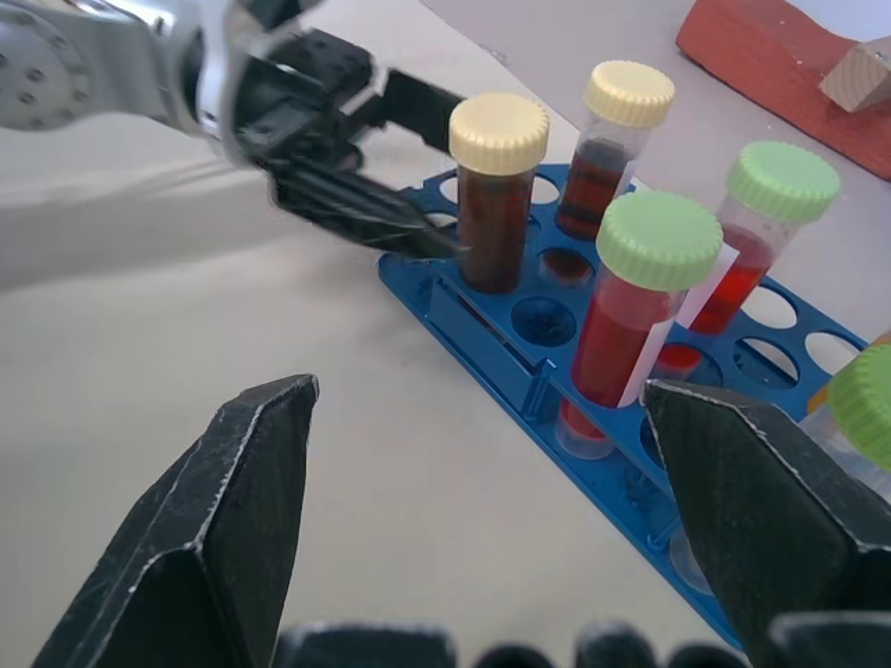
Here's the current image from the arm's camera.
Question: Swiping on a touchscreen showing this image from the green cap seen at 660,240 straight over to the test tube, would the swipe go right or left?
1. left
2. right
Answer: 1. left

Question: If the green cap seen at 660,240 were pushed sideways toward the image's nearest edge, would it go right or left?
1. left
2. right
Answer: 2. right

